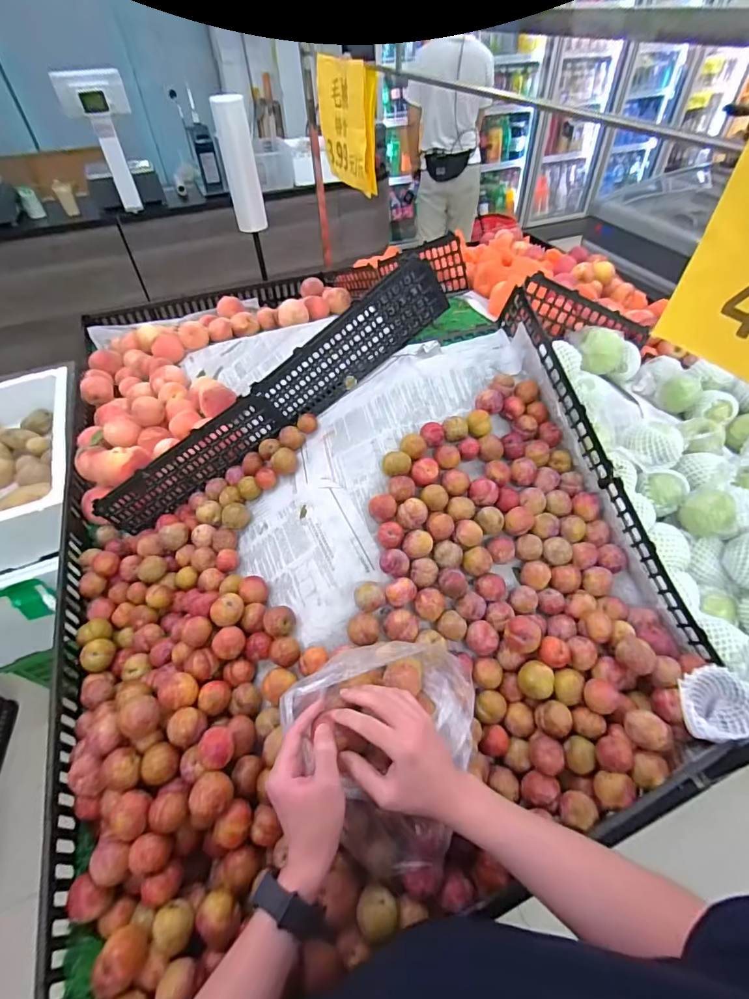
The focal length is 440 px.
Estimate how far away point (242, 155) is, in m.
1.296
